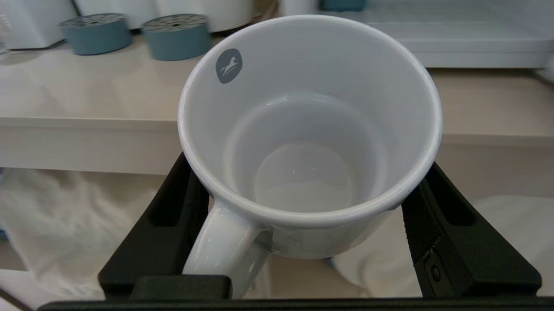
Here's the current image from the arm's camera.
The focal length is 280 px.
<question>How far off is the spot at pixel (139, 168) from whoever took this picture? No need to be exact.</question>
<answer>0.41 metres</answer>
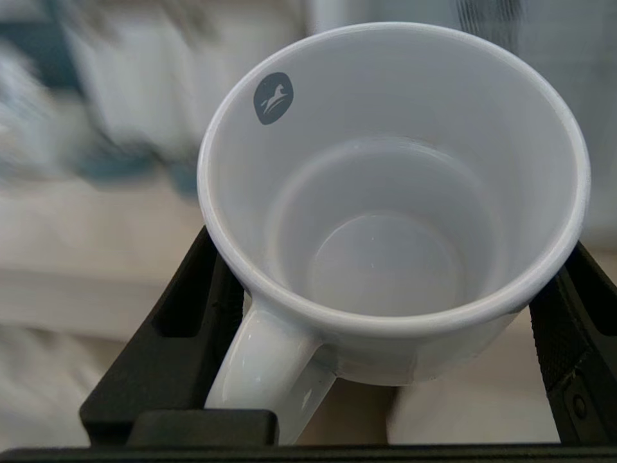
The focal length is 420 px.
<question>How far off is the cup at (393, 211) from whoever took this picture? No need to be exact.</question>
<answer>0.14 metres</answer>
